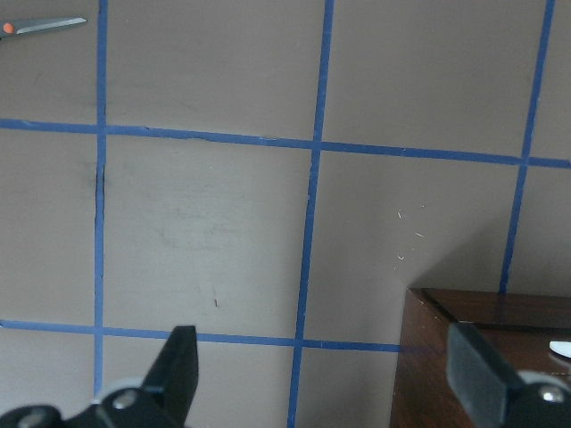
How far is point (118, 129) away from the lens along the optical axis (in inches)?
18.32

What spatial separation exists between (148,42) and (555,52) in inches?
18.07

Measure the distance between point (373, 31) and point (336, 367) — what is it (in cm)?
39.4

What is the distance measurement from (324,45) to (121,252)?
330 millimetres

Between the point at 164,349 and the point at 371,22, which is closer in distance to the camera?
the point at 164,349

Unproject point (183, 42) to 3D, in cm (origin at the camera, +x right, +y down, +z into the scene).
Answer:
(-11.8, -19.0, 45.9)

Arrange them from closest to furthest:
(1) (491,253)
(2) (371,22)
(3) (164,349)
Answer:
(3) (164,349) < (2) (371,22) < (1) (491,253)

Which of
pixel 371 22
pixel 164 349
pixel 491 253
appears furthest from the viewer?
pixel 491 253

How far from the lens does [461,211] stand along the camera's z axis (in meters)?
0.484

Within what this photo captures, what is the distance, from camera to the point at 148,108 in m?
0.464

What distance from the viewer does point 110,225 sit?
476mm

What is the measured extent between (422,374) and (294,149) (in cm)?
27.8

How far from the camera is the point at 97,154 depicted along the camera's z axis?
0.468 metres

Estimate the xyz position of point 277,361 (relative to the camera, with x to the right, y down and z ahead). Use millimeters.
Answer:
(-14, 180, 498)

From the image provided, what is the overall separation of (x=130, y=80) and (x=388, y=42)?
29.2cm

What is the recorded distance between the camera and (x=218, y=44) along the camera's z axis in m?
0.459

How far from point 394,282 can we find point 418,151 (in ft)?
0.513

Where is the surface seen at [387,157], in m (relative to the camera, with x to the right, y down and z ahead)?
(0.113, -0.064, 0.475)

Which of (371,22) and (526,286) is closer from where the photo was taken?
(371,22)

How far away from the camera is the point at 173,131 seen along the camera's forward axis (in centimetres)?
46.6

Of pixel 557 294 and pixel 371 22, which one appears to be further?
pixel 557 294

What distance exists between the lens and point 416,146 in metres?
0.474

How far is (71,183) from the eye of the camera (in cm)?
47.1
